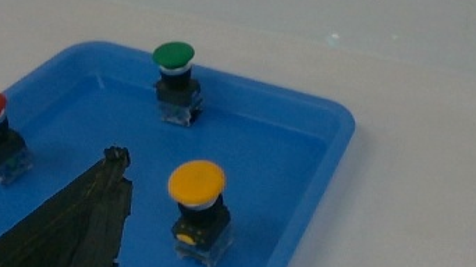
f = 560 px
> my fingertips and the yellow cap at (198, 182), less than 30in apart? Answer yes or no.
yes
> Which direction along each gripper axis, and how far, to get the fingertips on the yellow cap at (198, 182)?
left 3.1in, down 7.5in, forward 7.9in
